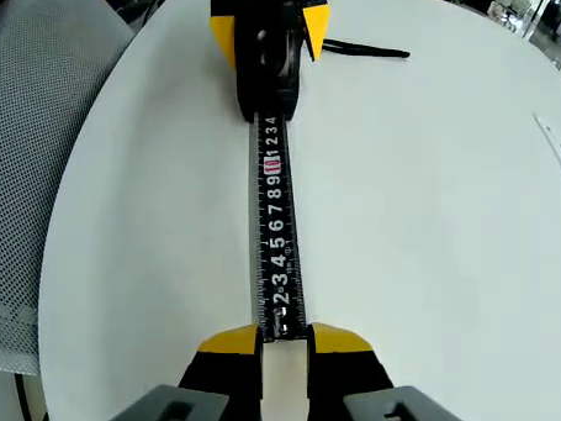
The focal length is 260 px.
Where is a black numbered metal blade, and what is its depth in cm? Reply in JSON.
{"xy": [279, 282], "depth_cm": 12.9}
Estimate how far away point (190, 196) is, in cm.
16.2
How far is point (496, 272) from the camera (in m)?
0.142
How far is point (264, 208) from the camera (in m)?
0.149
